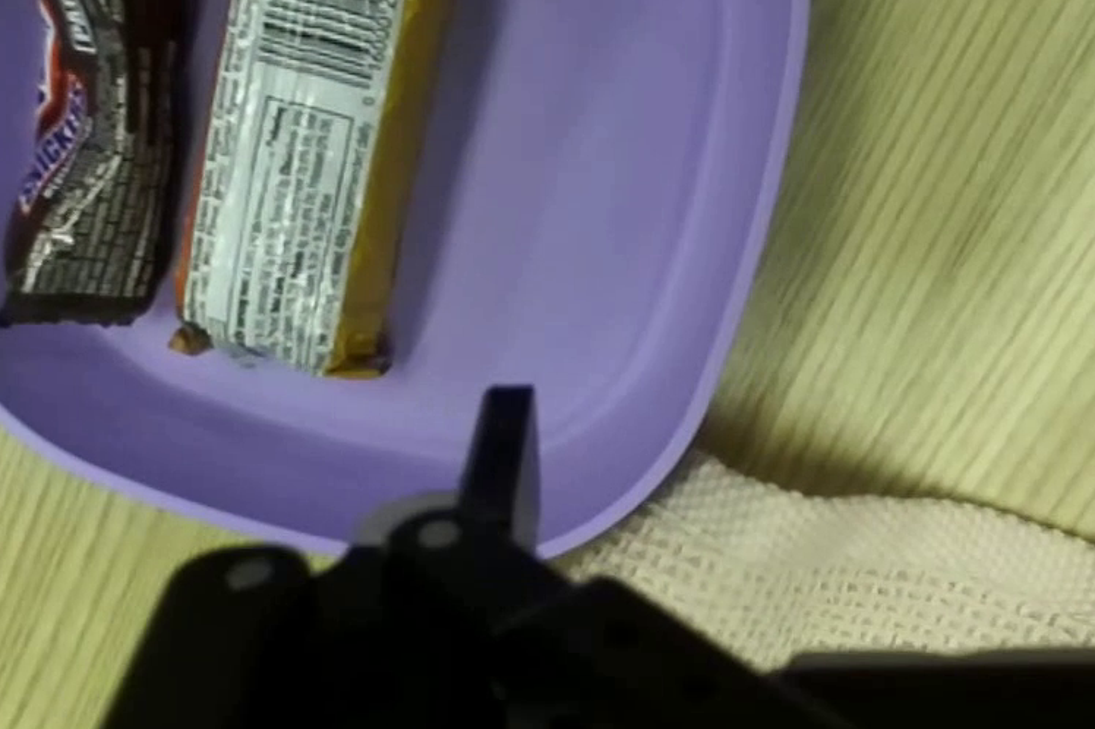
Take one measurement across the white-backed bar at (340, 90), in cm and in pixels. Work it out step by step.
True size ≈ 4.2 cm
Endpoints: (217, 69), (425, 106)
Size in pixels = sqrt((425 - 217)^2 + (106 - 69)^2) = 211 px
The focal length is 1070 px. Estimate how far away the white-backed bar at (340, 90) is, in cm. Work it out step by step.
Depth = focal length * true size / size in pixels = 1070 * 4.2 / 211 = 21.3 cm
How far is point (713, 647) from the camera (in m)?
0.087
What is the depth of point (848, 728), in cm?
7.8
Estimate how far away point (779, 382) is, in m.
0.249
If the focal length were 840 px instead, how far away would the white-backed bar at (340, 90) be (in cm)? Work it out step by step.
Depth = focal length * true size / size in pixels = 840 * 4.2 / 211 = 16.7 cm
